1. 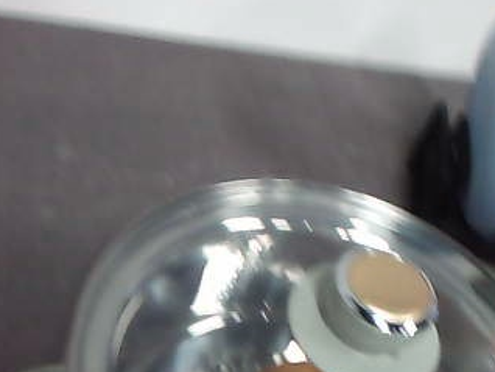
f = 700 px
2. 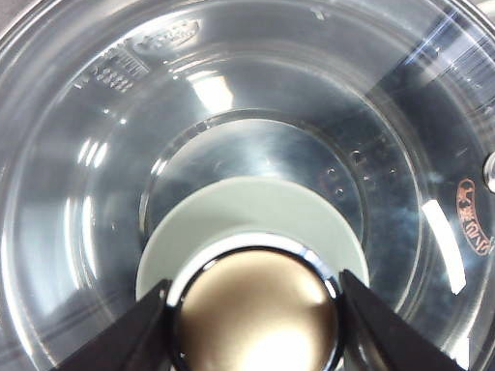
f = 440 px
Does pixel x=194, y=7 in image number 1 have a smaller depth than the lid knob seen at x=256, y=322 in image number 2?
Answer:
no
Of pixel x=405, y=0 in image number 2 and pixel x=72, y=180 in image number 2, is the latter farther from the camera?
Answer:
yes
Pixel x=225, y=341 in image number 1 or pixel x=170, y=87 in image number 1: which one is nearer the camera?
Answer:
pixel x=225, y=341 in image number 1
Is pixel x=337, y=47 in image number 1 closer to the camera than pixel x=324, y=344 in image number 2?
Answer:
no
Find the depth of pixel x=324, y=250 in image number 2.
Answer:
0.115 m
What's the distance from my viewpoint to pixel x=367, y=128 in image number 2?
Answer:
0.245 m
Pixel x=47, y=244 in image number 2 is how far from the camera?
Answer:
0.208 m
